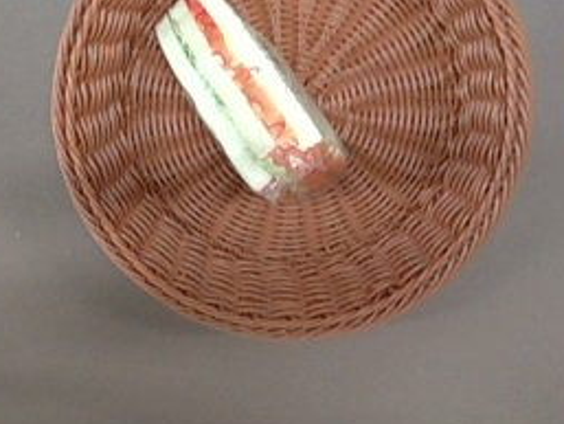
[INFO] front-most of the surface at x=540, y=271, the surface at x=505, y=104: the surface at x=505, y=104
[INFO] measured depth of the surface at x=69, y=194: 23.1 inches
[INFO] sandwich pixel: x=246, y=91
[INFO] basket (x, y): x=426, y=233
